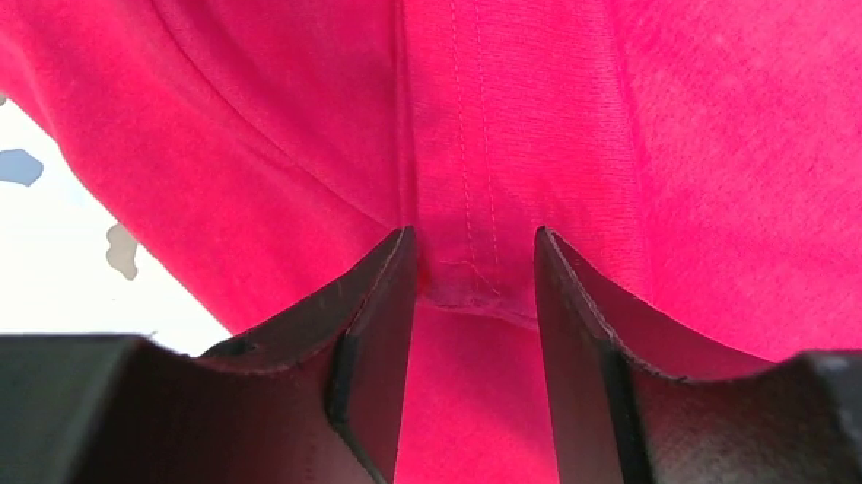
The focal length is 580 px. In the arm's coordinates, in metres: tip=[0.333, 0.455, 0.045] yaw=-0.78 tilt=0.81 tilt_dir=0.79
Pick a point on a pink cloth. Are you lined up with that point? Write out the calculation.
Pink cloth: at (639, 34)
Spot straight below the gripper: (473, 236)
Gap right in the picture ≈ 0.048 m
Gap up in the picture ≈ 0.058 m
Picture right, in the arm's axes = (cos(yaw), sin(yaw)) = (cos(-0.78), sin(-0.78)) = (0.711, -0.703)
Picture up, in the arm's axes = (-sin(yaw), cos(yaw)) = (0.703, 0.711)
Move = gap right × picture right + gap up × picture up = 0.048 × (0.711, -0.703) + 0.058 × (0.703, 0.711) = (0.075, 0.007) m
New position = tip + move = (0.333, 0.455) + (0.075, 0.007) = (0.408, 0.462) m
Length of the move = √(0.075² + 0.007²) = 0.075 m
Lined up (within 0.02 m)? 0.075 ≥ 0.02, so no
